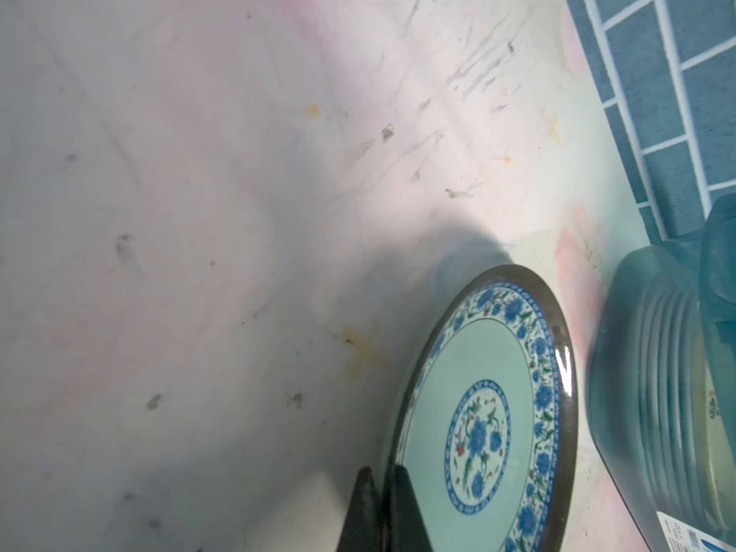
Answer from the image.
Under 60mm from the camera, the countertop at (189,238)?
No
What depth does the camera see the teal plate at (474,429) at in mm? A rough figure will do.
134mm
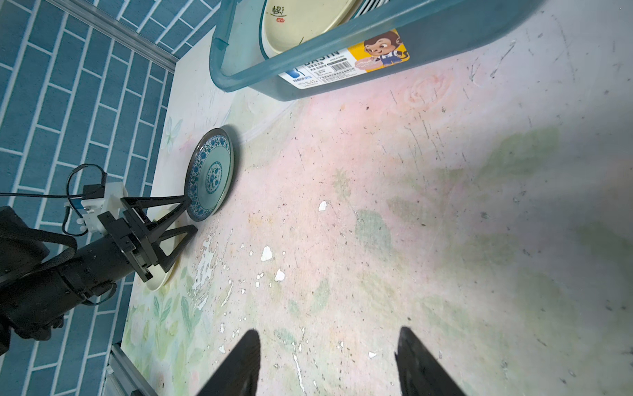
Under 500mm from the camera, the teal floral plate at (210,174)?
Yes
What depth does the camera see the spot at pixel (521,286) at in mm? A rough figure will do.
146mm
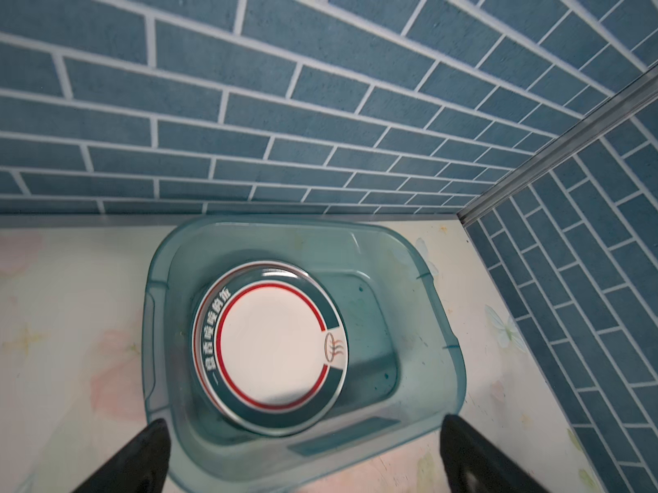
Under 790mm from the camera, the teal plastic bin at (411,277)?
Yes
What depth does the camera see the spot at pixel (181,138) at in mm? A rough figure will do.
288mm
